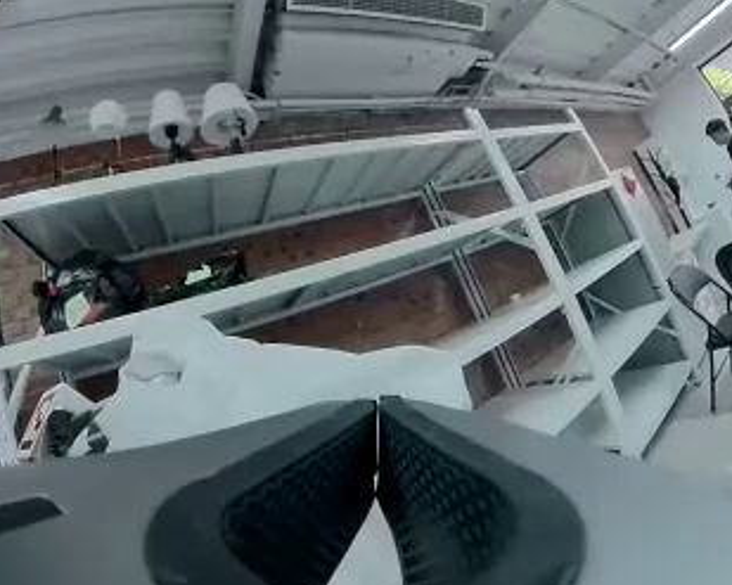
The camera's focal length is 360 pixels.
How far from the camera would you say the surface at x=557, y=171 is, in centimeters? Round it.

222

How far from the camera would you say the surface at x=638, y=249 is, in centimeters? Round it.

189

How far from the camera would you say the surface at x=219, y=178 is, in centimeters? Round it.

109

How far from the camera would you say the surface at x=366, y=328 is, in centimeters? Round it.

174

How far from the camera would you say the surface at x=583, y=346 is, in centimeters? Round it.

139

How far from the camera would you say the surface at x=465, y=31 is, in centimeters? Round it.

174

